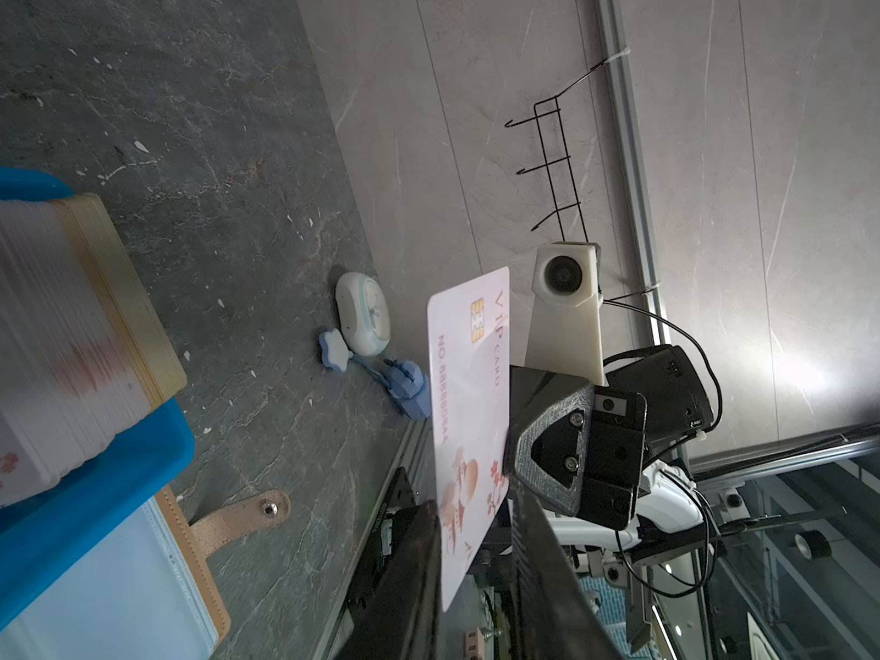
How far are the tips of the gripper jaws from the card located at (x=468, y=312)?
A) 5.2 centimetres
B) 3.2 centimetres
C) 2.0 centimetres
A) 5.2 centimetres
How far are the tips of the gripper jaws from the blue tray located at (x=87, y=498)?
A) 8.0 centimetres
B) 17.4 centimetres
C) 3.7 centimetres
D) 1.7 centimetres
B) 17.4 centimetres
